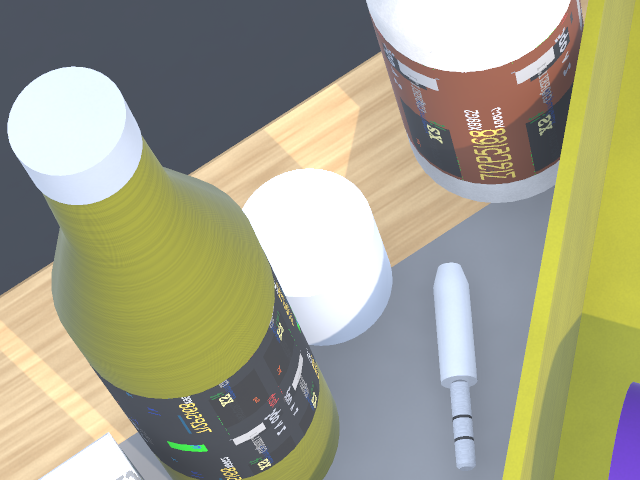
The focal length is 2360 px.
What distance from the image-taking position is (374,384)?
0.787 m

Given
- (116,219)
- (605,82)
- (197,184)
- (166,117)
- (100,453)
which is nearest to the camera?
(116,219)

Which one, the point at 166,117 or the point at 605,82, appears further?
the point at 166,117

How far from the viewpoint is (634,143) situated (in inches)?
31.62

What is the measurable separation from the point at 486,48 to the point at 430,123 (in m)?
0.061

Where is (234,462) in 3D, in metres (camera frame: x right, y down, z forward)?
(-0.026, 0.068, 0.724)

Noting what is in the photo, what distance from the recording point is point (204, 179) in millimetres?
829

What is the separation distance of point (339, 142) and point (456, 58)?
0.120m

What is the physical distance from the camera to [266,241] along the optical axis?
0.767 metres

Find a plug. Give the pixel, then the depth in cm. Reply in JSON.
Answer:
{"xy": [456, 355], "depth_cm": 77.3}

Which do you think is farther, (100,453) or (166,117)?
(166,117)

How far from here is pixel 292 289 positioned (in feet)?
2.489

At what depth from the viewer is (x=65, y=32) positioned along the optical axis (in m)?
1.316

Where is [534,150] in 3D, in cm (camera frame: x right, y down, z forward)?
(7.0, -2.9, 77.6)

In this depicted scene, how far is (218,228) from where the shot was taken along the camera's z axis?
642 mm

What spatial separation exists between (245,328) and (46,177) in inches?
4.02

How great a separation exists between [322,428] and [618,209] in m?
0.128

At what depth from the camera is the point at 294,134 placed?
83.1cm
